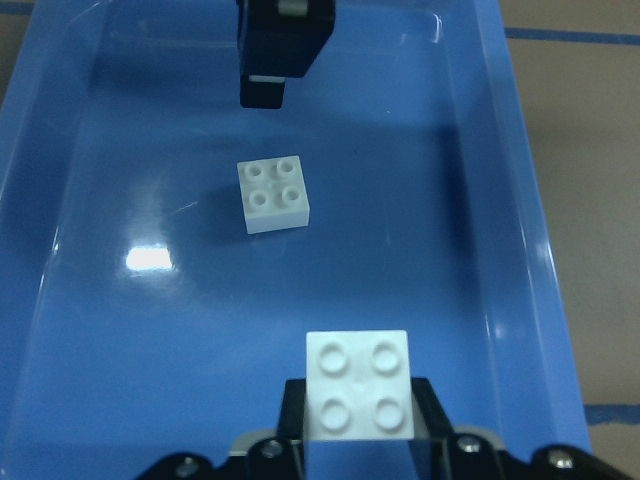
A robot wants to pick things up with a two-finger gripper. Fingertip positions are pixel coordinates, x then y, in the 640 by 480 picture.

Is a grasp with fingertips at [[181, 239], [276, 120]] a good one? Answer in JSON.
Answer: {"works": false, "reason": "slips"}

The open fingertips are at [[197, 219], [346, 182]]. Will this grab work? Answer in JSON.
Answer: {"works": true}

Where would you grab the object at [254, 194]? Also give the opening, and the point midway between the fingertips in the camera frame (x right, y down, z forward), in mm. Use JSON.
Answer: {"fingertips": [[222, 209], [324, 192]], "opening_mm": 54, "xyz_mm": [-25, -20, 243]}

